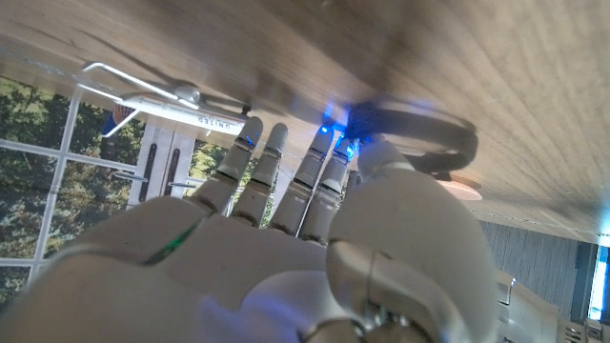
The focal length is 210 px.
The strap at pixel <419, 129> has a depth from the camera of 0.127 m.
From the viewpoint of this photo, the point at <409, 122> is 0.122 m away.
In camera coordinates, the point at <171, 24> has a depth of 0.092 m.
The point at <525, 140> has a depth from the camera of 0.109 m.
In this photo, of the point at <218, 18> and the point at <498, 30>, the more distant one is the point at <218, 18>.
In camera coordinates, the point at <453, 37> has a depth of 0.061 m.
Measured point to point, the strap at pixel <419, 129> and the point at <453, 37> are 0.071 m apart.
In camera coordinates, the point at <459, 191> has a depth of 0.237 m.
